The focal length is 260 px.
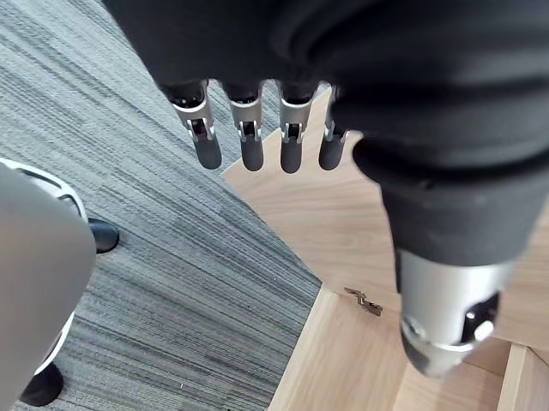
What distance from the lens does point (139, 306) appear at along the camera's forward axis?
521mm

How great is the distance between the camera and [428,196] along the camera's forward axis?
1.87 inches

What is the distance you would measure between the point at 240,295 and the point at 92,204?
0.36 metres

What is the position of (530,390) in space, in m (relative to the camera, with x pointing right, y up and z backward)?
(0.328, -0.235, -0.332)

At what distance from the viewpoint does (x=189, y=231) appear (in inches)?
22.80

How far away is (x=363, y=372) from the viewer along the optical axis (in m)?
0.69

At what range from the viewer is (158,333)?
533 mm

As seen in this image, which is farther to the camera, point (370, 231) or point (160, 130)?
point (160, 130)

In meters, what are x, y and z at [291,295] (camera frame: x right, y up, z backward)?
(0.026, -0.225, -0.692)

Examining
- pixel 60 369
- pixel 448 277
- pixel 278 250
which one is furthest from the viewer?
pixel 278 250

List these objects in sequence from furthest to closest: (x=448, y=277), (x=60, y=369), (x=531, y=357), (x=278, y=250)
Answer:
(x=278, y=250) > (x=60, y=369) > (x=531, y=357) > (x=448, y=277)

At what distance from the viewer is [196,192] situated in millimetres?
594

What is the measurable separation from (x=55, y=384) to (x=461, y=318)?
0.64 m

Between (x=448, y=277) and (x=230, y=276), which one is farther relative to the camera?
(x=230, y=276)

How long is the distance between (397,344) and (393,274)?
0.48m

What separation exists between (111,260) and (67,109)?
0.30 m

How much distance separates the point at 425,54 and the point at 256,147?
6.94 inches

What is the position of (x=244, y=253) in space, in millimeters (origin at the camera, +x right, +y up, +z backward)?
(-92, -101, -638)

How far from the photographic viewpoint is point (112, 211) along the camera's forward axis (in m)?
0.51

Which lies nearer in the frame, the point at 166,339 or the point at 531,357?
the point at 531,357

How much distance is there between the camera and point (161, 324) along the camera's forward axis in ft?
1.76

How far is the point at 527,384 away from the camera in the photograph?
33.1 centimetres

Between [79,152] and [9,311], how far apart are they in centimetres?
45.5
